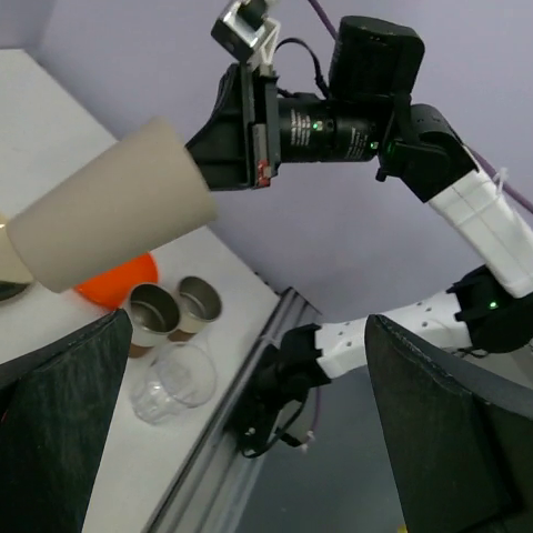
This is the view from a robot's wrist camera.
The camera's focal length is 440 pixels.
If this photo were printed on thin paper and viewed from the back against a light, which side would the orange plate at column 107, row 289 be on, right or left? right
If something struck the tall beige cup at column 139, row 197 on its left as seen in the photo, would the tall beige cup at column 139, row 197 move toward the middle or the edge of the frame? the middle
